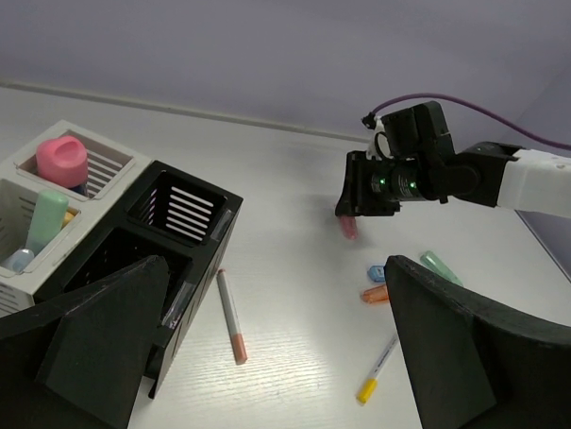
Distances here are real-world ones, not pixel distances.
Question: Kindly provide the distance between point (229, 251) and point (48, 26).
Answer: Roughly 46.0 centimetres.

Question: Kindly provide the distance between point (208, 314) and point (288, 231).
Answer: Roughly 19.2 centimetres.

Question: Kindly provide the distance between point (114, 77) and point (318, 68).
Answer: Roughly 38.0 centimetres.

